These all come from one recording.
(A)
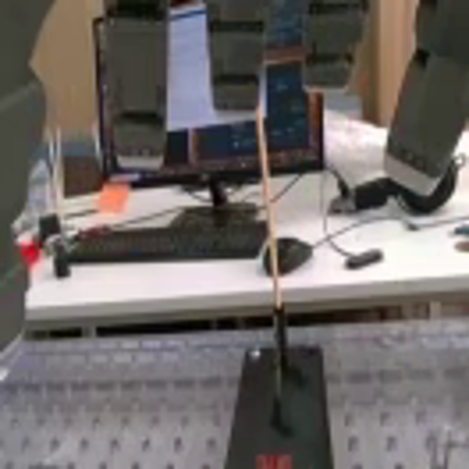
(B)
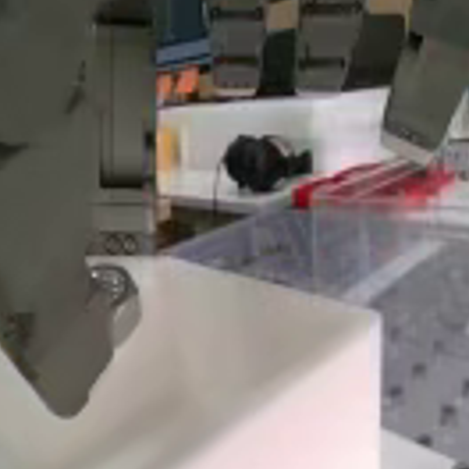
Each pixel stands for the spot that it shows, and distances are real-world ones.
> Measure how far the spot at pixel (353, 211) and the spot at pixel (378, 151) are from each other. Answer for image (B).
103.7 centimetres
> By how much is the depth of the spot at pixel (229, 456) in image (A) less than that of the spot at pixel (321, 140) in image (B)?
83.5 centimetres
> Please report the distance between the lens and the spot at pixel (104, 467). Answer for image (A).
33.1 centimetres
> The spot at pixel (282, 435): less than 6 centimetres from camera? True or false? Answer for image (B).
false
